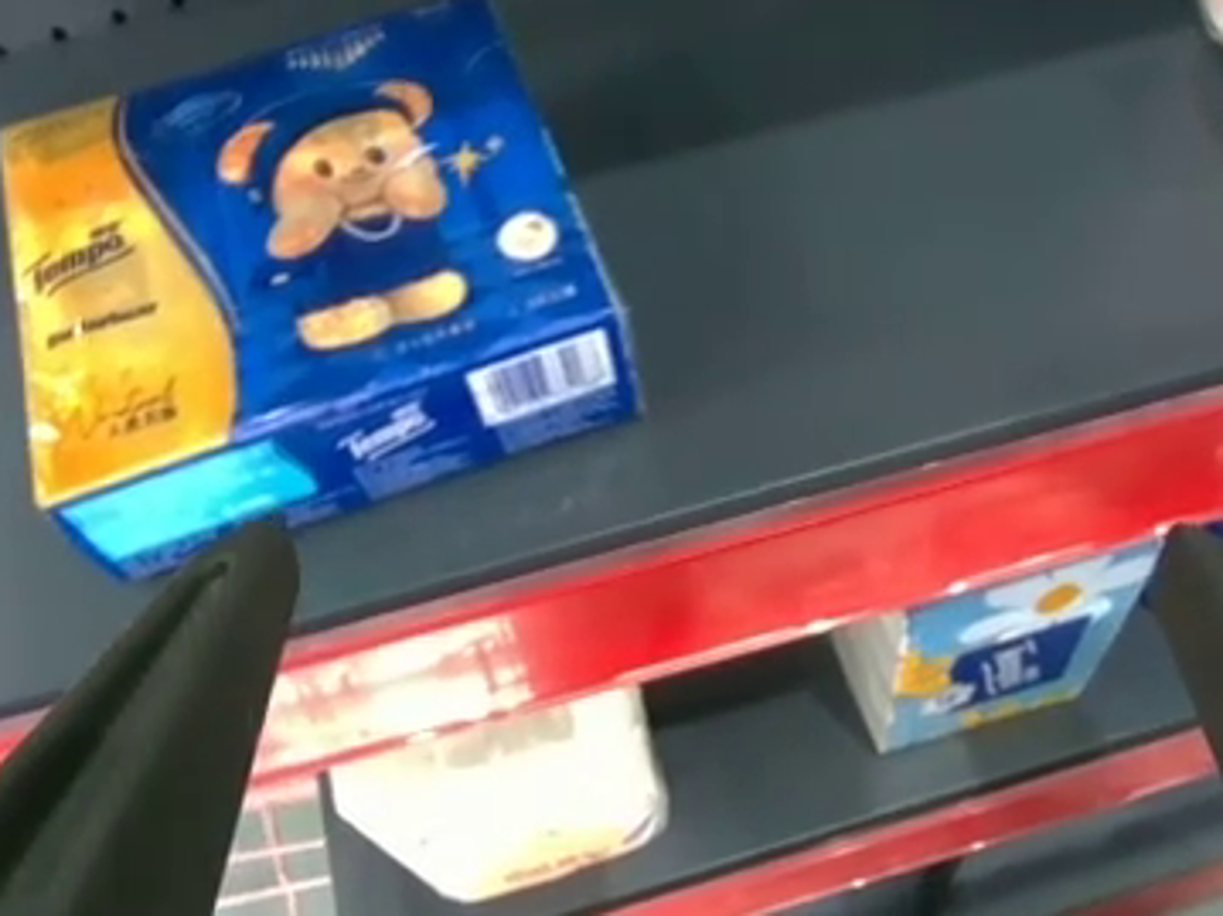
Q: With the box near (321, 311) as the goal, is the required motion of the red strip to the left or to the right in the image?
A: Left
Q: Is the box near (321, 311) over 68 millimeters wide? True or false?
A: True
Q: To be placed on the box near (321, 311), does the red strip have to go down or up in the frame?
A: Up
